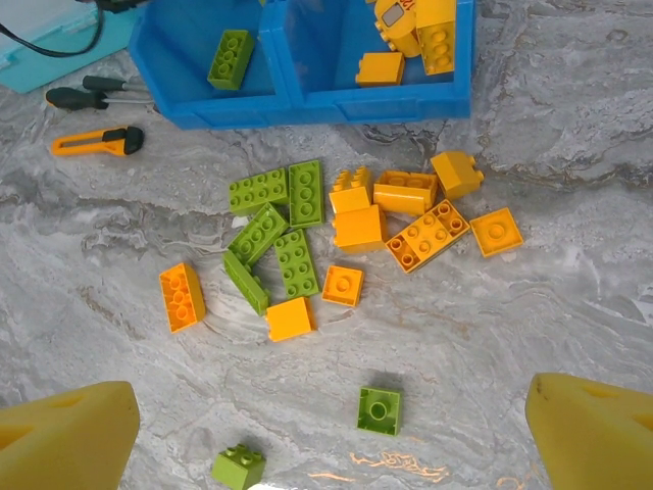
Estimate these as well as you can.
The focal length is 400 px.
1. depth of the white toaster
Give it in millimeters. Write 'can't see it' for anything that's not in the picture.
can't see it
2. Where in the image do you see the utility knife, and how far from the camera (in millimeters)? Write 'can't see it' for anything that's not in the picture.
97,141, 504 mm
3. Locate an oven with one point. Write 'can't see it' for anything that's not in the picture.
can't see it
